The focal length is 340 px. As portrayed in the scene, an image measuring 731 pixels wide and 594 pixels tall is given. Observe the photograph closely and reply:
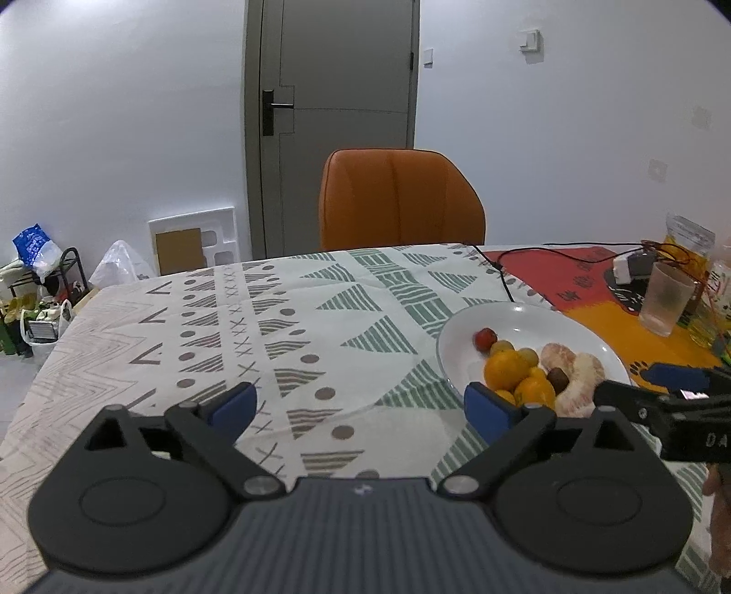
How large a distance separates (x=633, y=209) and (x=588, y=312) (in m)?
0.49

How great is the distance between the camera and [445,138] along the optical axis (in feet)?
4.66

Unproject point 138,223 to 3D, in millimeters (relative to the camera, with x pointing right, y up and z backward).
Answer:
(-1117, 406, -1391)

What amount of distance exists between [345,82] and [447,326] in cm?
156.8

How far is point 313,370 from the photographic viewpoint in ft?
1.04

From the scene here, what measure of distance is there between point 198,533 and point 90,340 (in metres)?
0.43

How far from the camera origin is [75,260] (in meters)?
1.27

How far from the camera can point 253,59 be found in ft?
3.99

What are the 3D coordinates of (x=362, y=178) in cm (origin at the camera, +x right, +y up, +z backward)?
(0.0, 30.1, -77.3)

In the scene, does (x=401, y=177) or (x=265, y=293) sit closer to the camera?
(x=265, y=293)

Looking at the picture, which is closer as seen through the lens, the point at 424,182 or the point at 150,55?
the point at 424,182

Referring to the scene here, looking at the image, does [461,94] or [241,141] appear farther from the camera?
[241,141]

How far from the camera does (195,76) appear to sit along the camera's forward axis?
1162mm

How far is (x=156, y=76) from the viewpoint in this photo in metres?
1.08

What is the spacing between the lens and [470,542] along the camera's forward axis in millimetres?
43

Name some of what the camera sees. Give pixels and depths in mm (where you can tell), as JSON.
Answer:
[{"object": "plate", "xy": [511, 315], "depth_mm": 361}, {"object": "rack", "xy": [41, 283]}, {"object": "oranges", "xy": [505, 370], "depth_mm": 274}, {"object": "orange chair", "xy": [399, 201], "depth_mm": 852}]

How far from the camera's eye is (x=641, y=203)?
0.62 m

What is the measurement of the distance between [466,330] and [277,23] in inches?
65.25
